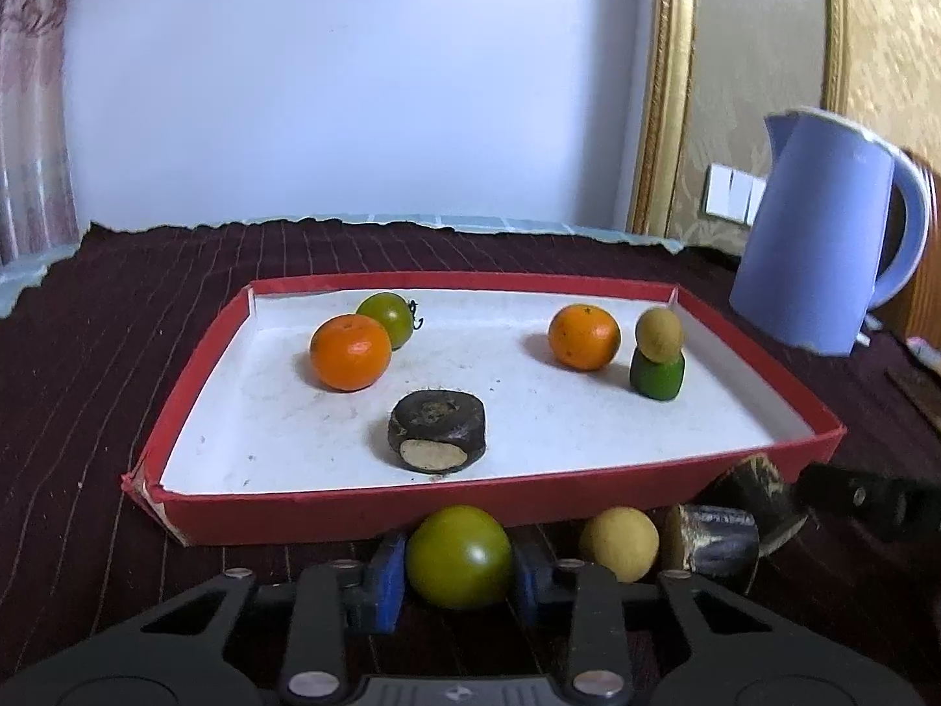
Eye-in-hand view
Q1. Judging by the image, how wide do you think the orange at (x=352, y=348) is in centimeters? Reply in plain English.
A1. The orange at (x=352, y=348) measures 4.2cm across.

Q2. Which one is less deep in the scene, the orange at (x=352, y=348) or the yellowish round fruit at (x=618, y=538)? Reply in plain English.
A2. Looking at the orange at (x=352, y=348) and the yellowish round fruit at (x=618, y=538), what sits nearer the lens is the yellowish round fruit.

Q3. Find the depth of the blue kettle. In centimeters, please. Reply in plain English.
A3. The range from the camera to the blue kettle is 34.8cm.

